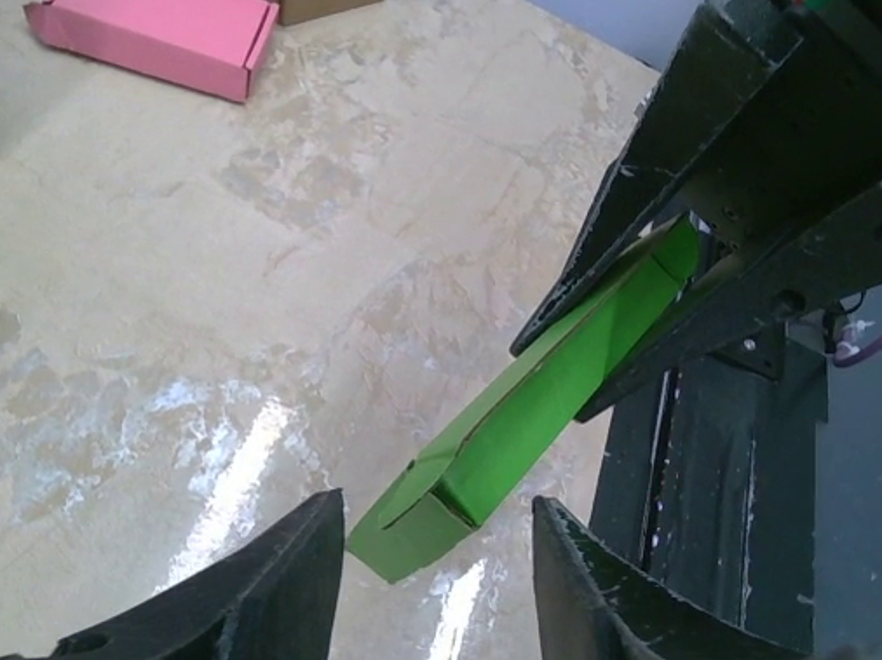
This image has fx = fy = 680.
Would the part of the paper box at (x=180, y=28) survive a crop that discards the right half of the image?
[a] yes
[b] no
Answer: a
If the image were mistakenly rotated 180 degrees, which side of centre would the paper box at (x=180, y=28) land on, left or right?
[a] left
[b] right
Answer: b
